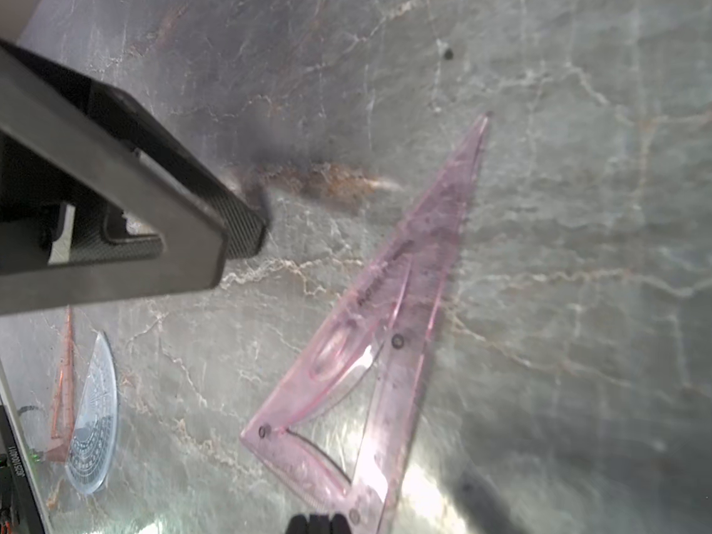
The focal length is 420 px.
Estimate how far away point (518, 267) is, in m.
0.102
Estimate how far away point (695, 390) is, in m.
0.079
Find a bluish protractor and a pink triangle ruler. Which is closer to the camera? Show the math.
Bluish protractor: at (96, 432), depth: about 27.1 cm
Pink triangle ruler: at (372, 342), depth: about 12.9 cm
Comparison: 12.9 < 27.1
Closer: pink triangle ruler
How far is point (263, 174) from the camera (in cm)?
16.9
